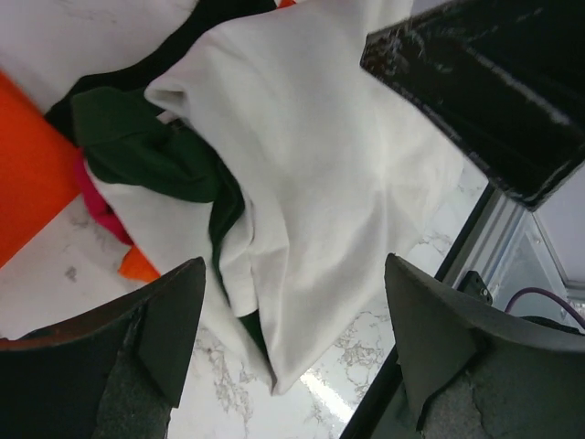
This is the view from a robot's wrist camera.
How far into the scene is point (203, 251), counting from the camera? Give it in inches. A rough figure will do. approximately 8 inches
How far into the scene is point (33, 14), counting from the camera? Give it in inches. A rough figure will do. approximately 9 inches
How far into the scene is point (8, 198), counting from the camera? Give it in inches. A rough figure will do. approximately 8 inches
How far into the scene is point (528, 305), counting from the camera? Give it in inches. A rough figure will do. approximately 23 inches
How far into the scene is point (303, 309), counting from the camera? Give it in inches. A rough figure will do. approximately 10 inches
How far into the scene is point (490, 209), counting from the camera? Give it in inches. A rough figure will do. approximately 22 inches
